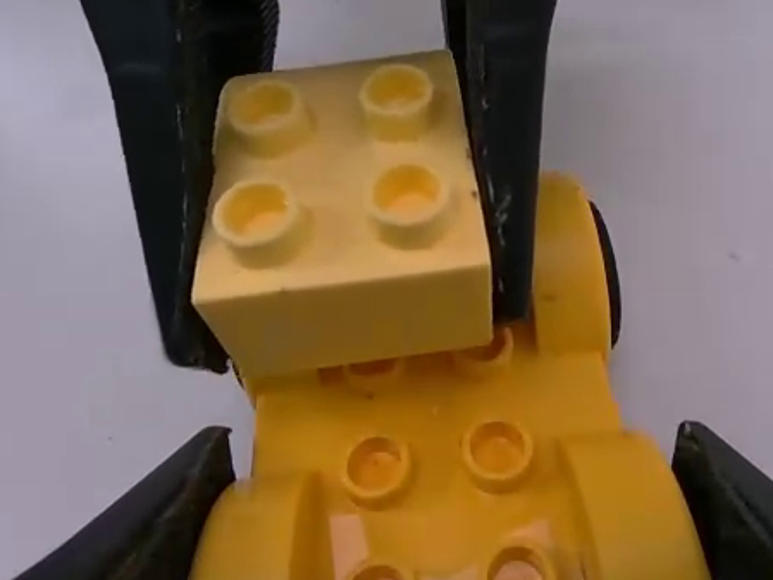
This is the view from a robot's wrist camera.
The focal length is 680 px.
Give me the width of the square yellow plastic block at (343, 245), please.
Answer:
around 3.3 centimetres
